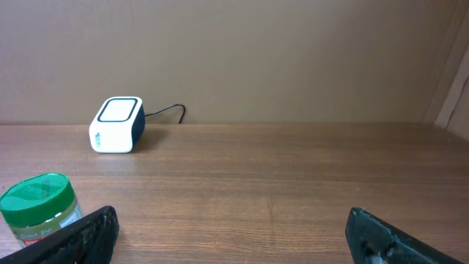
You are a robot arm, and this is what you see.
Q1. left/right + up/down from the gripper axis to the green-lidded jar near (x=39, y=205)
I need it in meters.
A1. Shift 0.205 meters to the left and 0.104 meters down.

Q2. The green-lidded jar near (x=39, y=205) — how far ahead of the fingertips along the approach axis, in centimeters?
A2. Roughly 12.1 centimeters ahead of the tips.

